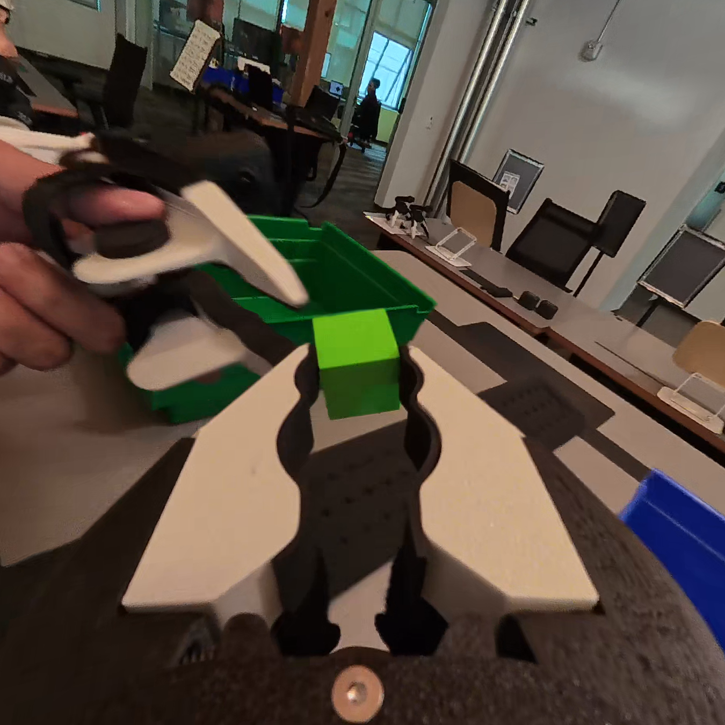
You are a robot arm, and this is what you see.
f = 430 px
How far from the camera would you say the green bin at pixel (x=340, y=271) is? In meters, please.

0.574 meters

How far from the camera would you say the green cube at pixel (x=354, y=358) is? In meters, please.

0.133 meters

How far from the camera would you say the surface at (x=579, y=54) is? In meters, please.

4.364 meters

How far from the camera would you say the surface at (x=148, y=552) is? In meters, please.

0.068 meters

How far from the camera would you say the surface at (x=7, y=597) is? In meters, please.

0.199 meters

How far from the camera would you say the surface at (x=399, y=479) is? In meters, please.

0.348 meters

